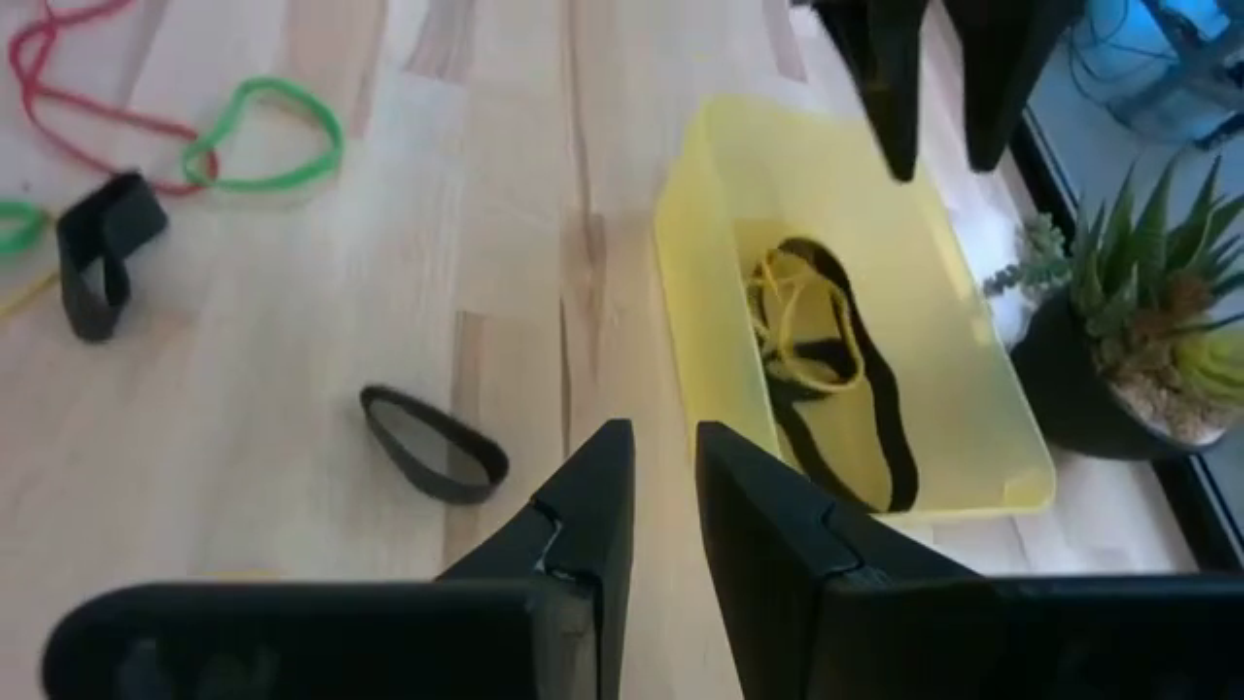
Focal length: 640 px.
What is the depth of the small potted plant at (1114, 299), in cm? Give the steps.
Real span ≈ 12.6 cm
Edges: (1114, 199), (1114, 457)
Span in pixels = 457 - 199 = 258 px
Distance from the camera = focal length * real span / span in pixels = 640 * 12.6 / 258 = 31.3 cm
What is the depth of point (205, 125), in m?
0.25
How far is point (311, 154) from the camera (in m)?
0.26
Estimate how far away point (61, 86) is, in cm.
23.9
